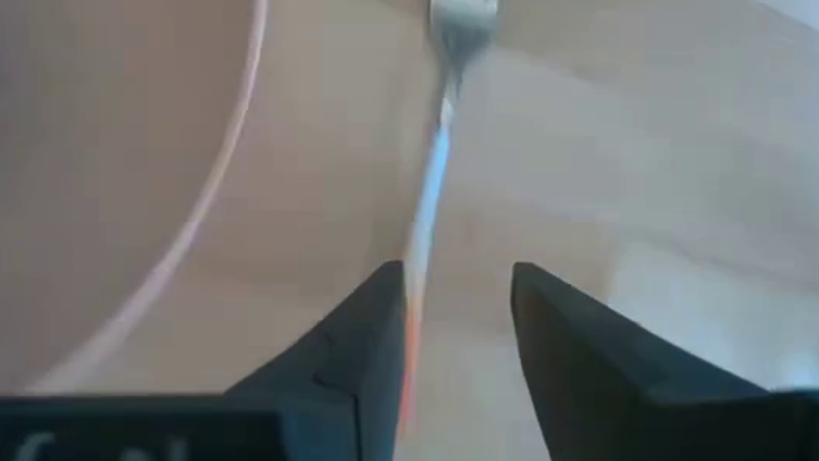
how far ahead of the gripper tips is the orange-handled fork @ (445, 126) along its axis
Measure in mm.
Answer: That'd be 69 millimeters.
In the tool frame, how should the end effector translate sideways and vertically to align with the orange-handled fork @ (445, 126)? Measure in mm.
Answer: It's 2 millimeters to the left and 21 millimeters up in the gripper's frame.
